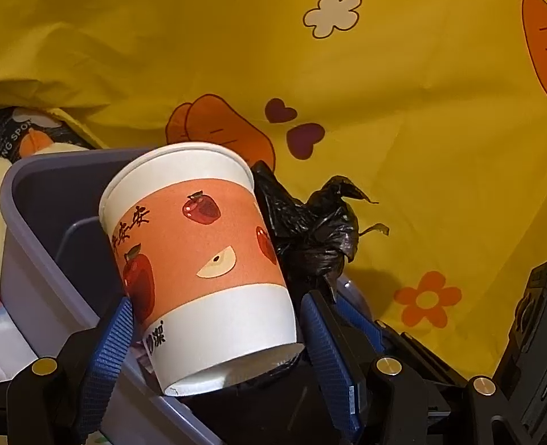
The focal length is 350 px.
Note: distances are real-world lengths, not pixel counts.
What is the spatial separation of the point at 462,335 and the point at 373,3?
409 millimetres

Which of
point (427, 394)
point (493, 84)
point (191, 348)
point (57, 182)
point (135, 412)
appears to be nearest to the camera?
point (427, 394)

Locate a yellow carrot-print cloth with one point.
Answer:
[335,21]

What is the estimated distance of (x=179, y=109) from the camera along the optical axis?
1.324ft

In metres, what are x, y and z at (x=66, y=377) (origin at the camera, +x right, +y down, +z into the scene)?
(-0.047, 0.038, 0.066)

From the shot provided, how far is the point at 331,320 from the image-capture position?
3.89 inches

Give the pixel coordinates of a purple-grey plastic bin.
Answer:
[33,216]

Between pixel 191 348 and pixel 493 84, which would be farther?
pixel 493 84

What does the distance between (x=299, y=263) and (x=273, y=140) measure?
0.835ft

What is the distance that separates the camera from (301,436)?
19.5 centimetres

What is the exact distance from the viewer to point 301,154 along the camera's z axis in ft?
1.373

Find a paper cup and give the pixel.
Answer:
(198, 262)

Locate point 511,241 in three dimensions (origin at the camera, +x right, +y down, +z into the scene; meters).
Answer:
(0.285, 0.024, 0.341)

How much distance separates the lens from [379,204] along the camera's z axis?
0.397 metres

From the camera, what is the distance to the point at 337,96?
35.9 cm

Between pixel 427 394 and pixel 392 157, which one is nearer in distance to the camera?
pixel 427 394

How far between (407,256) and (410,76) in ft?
0.672

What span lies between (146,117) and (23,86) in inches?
6.88

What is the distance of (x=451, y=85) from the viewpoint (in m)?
0.321

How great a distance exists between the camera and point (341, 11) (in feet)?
1.075
